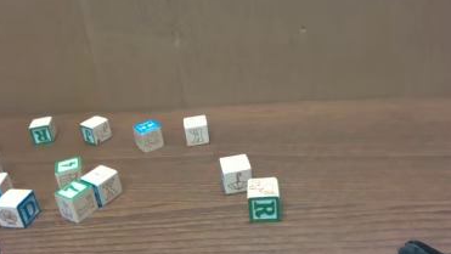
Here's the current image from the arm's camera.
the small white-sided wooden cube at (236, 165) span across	31 millimetres
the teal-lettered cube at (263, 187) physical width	29 millimetres
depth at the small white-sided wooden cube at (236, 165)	419 millimetres
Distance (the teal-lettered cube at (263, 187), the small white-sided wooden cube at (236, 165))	50 millimetres
